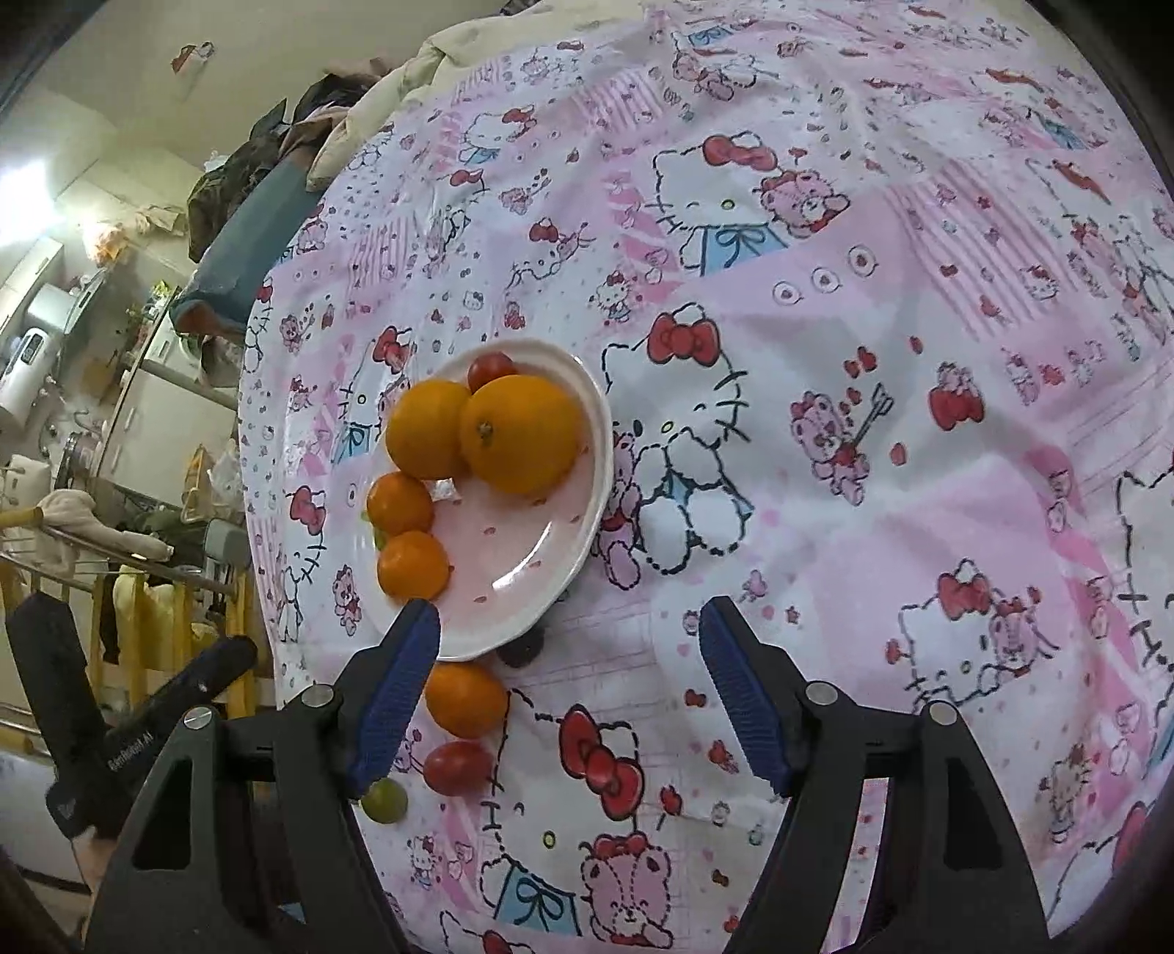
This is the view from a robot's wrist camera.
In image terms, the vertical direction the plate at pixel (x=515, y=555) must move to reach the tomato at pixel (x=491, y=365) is up.
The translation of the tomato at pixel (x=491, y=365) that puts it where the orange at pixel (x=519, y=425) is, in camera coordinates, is 2.3 centimeters to the right, 4.4 centimeters down and 5.0 centimeters back.
